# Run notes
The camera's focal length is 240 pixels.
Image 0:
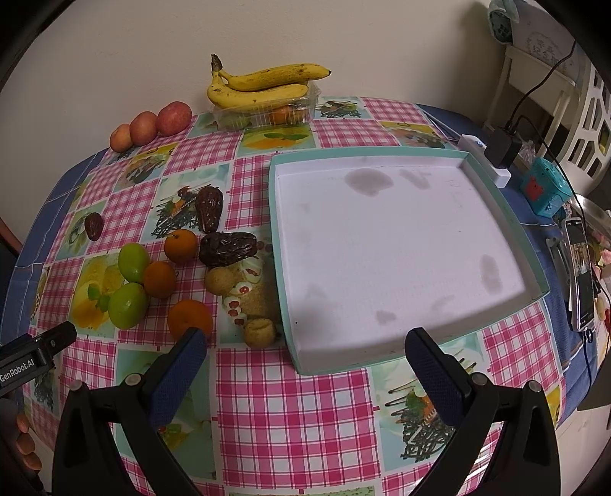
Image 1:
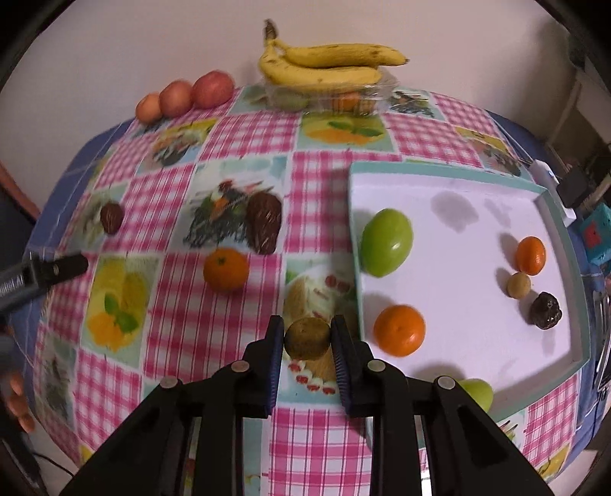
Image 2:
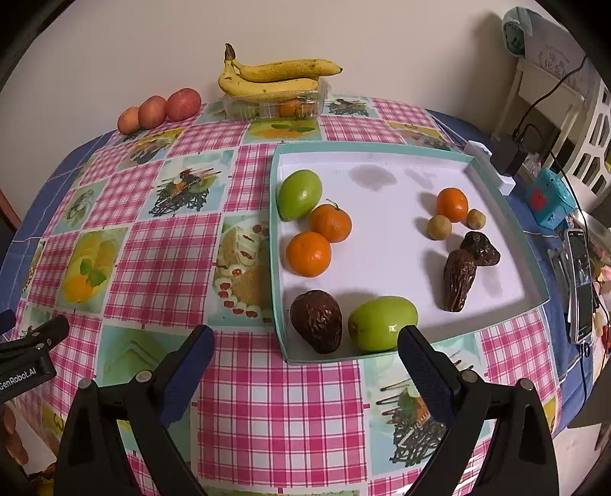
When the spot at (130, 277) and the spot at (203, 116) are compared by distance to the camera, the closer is the spot at (130, 277).
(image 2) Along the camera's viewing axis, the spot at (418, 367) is 8cm out.
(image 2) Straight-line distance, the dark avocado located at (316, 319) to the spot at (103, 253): 26cm.
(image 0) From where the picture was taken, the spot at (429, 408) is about 14cm away.
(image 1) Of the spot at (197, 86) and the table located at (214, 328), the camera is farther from the spot at (197, 86).
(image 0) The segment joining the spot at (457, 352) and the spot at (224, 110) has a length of 44cm.
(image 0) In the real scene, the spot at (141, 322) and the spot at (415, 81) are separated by 67cm, point to point.
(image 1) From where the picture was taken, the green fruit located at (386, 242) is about 16cm away.
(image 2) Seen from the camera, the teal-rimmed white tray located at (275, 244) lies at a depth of 19cm.
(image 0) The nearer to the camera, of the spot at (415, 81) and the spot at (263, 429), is the spot at (263, 429).
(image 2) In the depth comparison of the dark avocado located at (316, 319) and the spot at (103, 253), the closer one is the dark avocado located at (316, 319).
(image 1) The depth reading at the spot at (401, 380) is 7cm.
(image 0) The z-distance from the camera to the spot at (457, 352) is 17cm.
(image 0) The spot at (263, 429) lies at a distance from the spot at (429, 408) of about 13cm.
